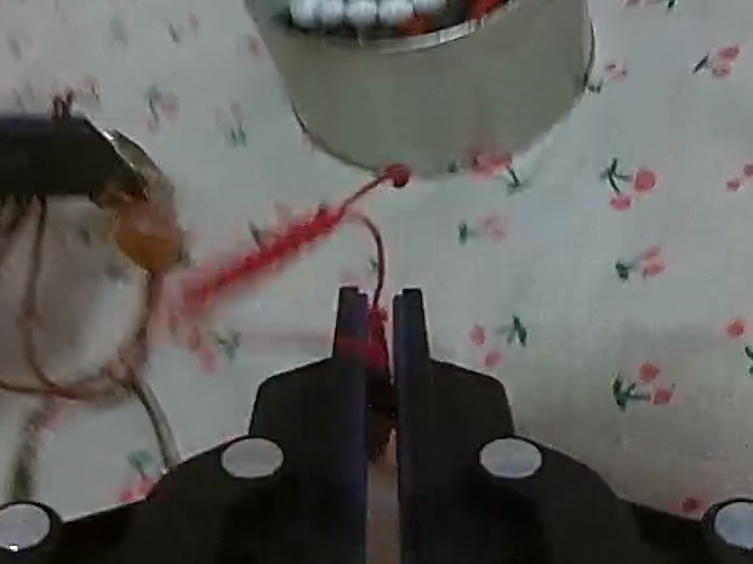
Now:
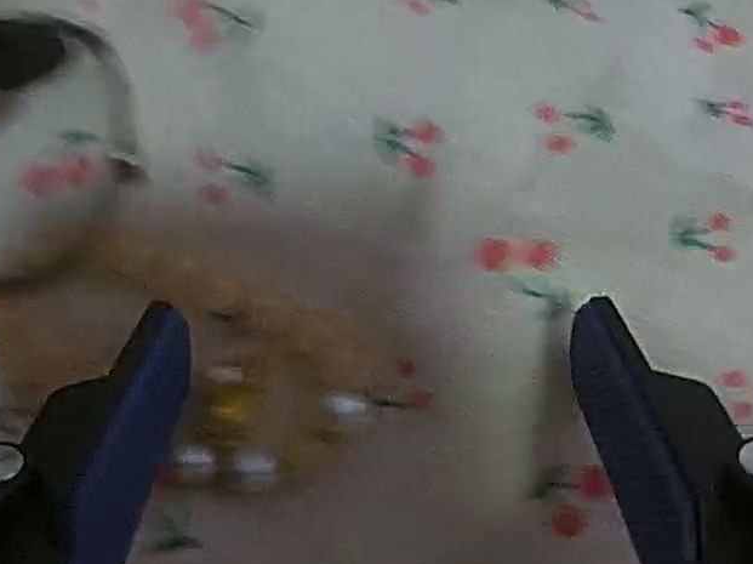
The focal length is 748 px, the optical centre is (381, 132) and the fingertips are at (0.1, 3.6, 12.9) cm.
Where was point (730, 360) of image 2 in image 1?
[682, 491]
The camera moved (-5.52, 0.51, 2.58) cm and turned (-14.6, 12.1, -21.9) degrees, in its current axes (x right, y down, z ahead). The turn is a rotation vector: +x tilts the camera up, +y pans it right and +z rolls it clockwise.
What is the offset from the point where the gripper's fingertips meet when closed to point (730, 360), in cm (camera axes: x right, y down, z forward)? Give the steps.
Same point in image 1: (682, 491)
Lens distortion: noticeable, but triangulation still works here
Without the rotation = (682, 491) rotated by (14.6, -12.1, 21.9) degrees = (395, 317)
Disparity in x = 395 - 730 = -335 px
Pixels from centre = 395 - 381 = 14 px
Depth = (focal length * move right - pixels from centre * move ahead) / disparity = (748 * (-5.52) - 14 * 2.58) / (-335) = (-4128.96 - 36.12) / (-335) = -4165.08 / (-335) = 12.4 cm
Right of the camera ~ 6.5 cm
Down from the camera ~ 4.3 cm
From the fingertips = (right, down, depth) - fingertips = (6.5, 4.3, 12.4) - (0.1, 3.6, 12.9) = (6.4, 0.7, -0.5) cm
Is that point where the fingertips would close? no
